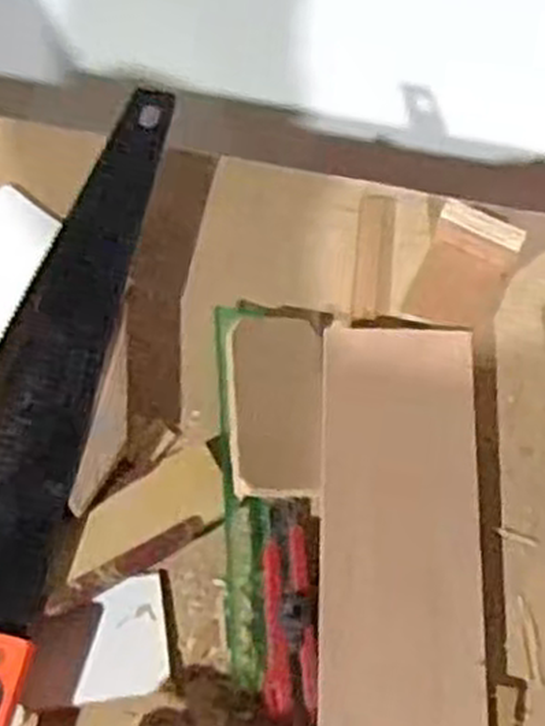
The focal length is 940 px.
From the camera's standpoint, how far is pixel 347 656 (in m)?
0.568

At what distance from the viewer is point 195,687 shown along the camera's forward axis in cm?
58.5

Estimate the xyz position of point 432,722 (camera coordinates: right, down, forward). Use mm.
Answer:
(96, 216, 559)

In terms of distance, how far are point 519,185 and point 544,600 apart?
58.9cm

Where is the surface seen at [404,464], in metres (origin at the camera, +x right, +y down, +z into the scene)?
(0.083, 0.064, 0.587)

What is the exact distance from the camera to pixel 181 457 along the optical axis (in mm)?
623

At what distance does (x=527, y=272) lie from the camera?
696 millimetres

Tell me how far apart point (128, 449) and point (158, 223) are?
0.169 meters

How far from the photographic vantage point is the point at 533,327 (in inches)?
26.77

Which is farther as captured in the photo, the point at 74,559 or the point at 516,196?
the point at 516,196

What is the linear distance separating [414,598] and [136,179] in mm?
336

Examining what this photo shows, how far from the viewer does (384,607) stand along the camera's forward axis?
57.3 centimetres

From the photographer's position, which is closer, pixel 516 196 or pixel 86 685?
pixel 86 685

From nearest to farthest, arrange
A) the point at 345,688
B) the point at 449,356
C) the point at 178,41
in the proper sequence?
the point at 345,688
the point at 449,356
the point at 178,41

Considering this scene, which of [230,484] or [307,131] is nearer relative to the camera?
[230,484]

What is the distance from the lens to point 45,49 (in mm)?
1070

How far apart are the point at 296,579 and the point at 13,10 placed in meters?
0.749

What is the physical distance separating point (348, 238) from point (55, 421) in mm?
253

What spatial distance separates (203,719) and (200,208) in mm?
360

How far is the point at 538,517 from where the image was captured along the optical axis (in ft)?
2.064

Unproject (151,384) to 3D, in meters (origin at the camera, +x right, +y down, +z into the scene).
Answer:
(-0.082, 0.015, 0.646)

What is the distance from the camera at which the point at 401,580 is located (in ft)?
1.891

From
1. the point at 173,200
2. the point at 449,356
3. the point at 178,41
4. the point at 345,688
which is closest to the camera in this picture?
the point at 345,688
